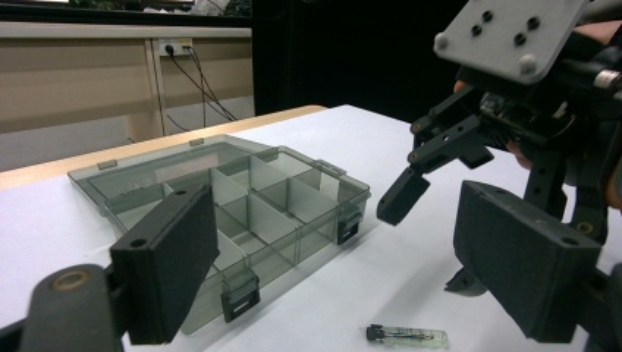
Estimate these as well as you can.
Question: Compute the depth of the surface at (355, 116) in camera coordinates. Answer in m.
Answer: 0.681 m

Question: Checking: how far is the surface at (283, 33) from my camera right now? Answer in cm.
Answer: 111.6 cm

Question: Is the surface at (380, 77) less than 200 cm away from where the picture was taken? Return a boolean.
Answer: True

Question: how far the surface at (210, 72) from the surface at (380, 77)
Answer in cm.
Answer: 57.8 cm

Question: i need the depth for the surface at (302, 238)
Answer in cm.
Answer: 24.9 cm

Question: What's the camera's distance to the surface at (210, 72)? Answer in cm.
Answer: 110.0 cm

